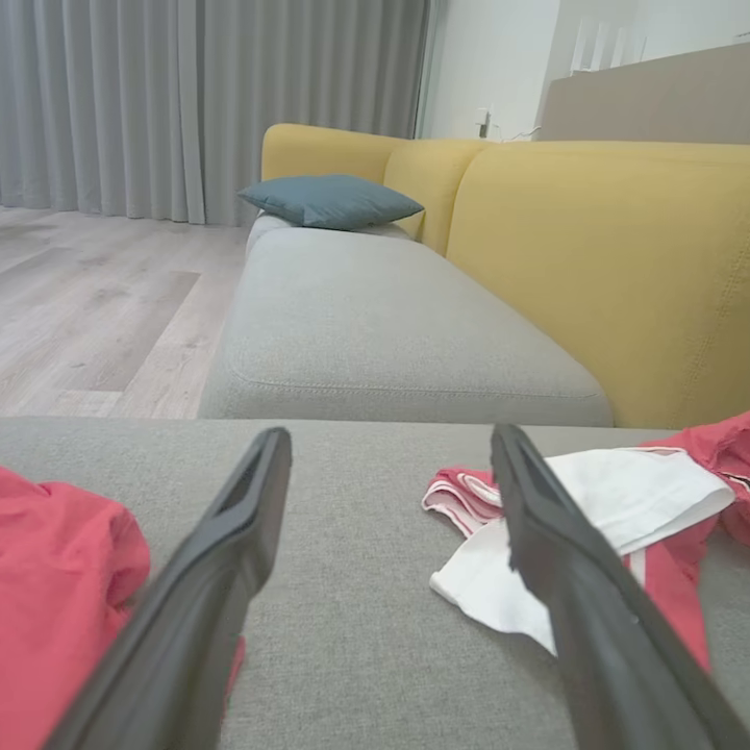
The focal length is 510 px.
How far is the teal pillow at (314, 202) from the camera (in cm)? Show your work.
Physical span: about 58.2 cm
Edges: (249, 202), (416, 202)
Span in the image = 416 - 249 = 167 px
Depth = focal length * physical span / span in the image = 510 * 58.2 / 167 = 177.7 cm
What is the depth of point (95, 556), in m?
0.21
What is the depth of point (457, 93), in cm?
256.4
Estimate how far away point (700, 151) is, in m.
0.72
